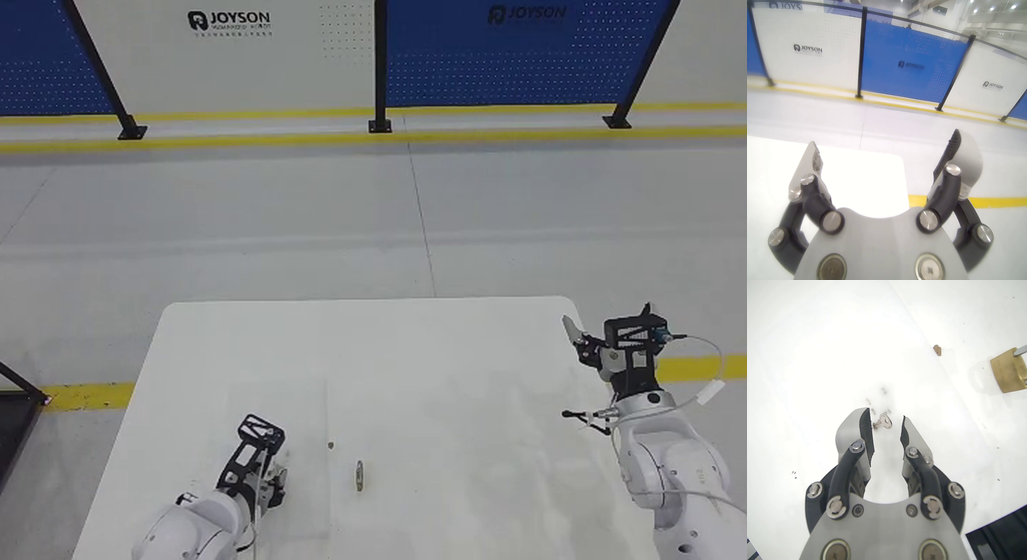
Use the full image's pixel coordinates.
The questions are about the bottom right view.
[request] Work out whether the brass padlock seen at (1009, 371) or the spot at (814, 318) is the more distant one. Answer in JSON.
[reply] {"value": "spot at (814, 318)"}
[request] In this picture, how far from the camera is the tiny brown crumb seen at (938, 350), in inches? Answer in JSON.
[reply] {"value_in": 6.0}
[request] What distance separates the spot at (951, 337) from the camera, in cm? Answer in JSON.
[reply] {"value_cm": 15.2}
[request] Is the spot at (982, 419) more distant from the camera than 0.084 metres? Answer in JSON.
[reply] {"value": true}
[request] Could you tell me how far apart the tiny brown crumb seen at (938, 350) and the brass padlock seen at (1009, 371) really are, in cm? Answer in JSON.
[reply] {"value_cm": 8.2}
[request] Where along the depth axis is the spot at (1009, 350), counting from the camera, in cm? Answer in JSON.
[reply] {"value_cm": 11.9}
